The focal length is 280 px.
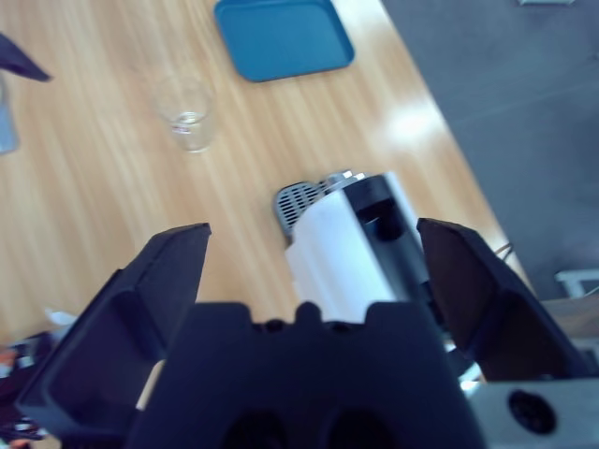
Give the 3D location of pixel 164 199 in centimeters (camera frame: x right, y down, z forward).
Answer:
(-21.0, -5.6, 40.8)

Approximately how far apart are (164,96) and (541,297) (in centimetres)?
190.7

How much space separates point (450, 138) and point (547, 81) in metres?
2.088

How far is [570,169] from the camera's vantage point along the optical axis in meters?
1.743

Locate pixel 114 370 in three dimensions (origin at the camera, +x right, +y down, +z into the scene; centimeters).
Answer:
(-4.8, 3.3, 6.8)

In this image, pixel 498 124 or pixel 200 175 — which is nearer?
pixel 200 175

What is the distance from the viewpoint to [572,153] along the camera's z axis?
5.831 ft

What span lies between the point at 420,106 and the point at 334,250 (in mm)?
459

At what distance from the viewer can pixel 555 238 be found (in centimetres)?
159.5

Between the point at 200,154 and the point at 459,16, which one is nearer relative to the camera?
the point at 200,154

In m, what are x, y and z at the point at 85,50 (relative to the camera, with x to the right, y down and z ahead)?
(-0.345, -0.293, 0.420)

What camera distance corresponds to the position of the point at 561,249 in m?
1.590

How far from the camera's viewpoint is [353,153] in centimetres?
50.2

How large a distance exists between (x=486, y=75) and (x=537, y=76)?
1.565 ft

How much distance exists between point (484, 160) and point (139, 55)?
1.719m

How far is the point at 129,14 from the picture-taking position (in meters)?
0.448

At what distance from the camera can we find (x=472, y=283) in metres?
0.082

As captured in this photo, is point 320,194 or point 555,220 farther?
point 555,220

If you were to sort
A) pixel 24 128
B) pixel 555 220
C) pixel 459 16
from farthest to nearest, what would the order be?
pixel 459 16 > pixel 555 220 > pixel 24 128

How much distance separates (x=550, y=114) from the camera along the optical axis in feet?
5.908

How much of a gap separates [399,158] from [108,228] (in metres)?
0.490

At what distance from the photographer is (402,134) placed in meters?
0.538

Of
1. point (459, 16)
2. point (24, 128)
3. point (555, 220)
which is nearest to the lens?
point (24, 128)
